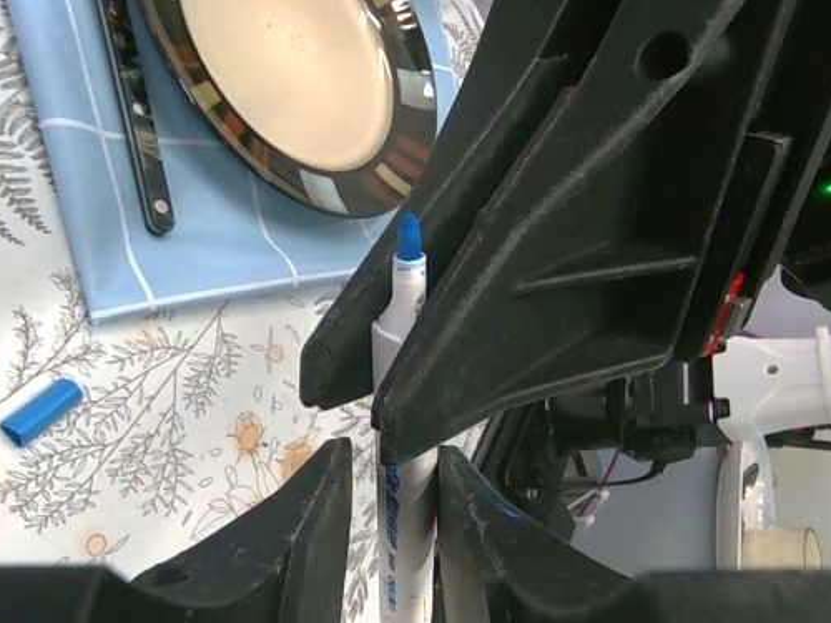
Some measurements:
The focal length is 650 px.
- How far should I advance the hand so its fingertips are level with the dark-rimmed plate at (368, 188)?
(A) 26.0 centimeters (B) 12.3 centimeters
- (A)
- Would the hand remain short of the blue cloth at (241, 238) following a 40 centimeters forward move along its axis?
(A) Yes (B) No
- (B)
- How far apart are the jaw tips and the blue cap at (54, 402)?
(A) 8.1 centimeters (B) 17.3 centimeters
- (B)
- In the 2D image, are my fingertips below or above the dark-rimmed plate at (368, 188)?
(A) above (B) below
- (B)
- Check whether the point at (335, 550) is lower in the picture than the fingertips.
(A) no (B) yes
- (B)
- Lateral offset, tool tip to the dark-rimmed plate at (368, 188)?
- left: 1.8 centimeters
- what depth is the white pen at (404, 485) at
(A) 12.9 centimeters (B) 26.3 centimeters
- (A)
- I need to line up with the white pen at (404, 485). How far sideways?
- right: 0.3 centimeters
